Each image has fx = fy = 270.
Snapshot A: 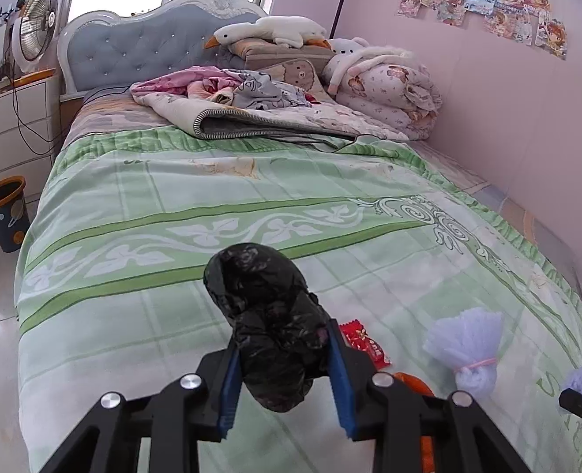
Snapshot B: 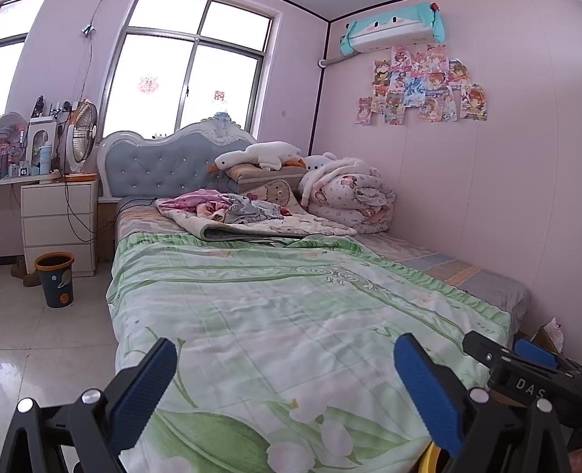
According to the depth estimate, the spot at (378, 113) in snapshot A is 123.6 centimeters from the camera.
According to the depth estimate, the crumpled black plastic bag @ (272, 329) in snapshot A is 10.1 centimeters from the camera.
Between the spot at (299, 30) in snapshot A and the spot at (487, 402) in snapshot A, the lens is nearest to the spot at (487, 402) in snapshot A.
